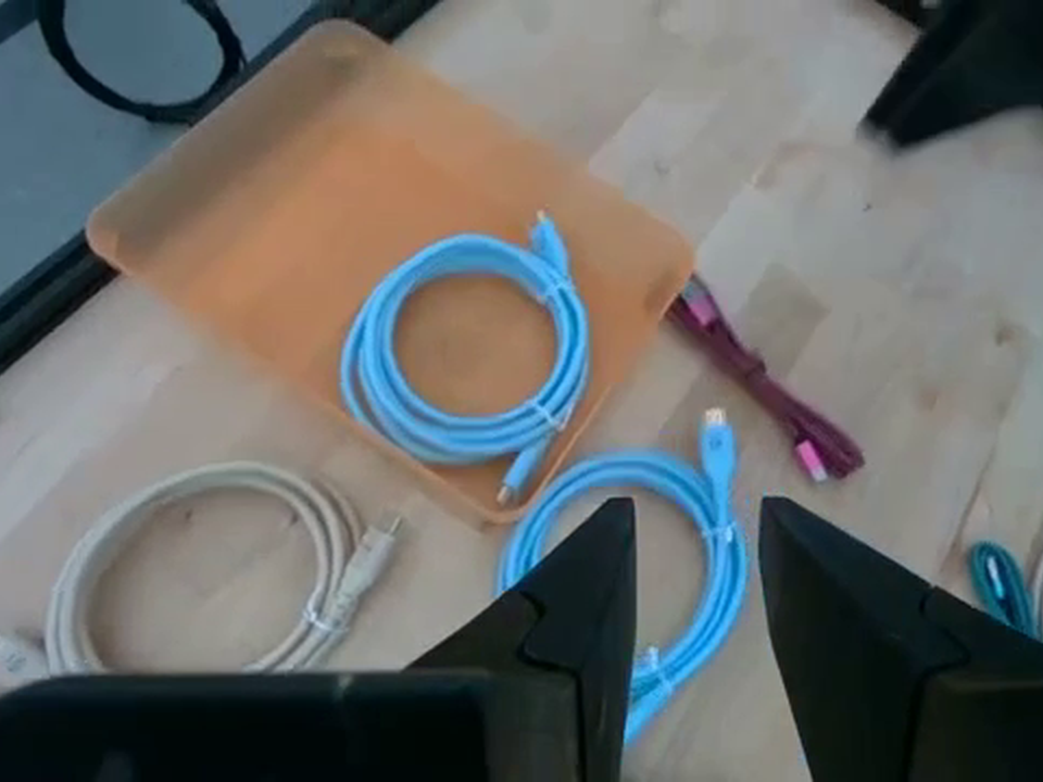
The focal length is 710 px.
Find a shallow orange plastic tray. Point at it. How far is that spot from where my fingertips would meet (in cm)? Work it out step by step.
Where the fingertips would meet: at (694, 520), depth ≈ 11.0 cm
Shallow orange plastic tray: at (346, 164), depth ≈ 44.2 cm
Ahead = object depth − fingertip depth = 44.2 − 11.0 = 33.2 cm
Right of the fingertips ≈ -18.9 cm
Down from the fingertips ≈ -16.7 cm
Straight-line distance = √(ahead² + right² + down²) = √(33.2² + (-18.9)² + (-16.7)²) = 41.7 cm
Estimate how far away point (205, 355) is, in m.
0.388
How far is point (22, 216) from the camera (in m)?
1.243
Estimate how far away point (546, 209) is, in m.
0.459
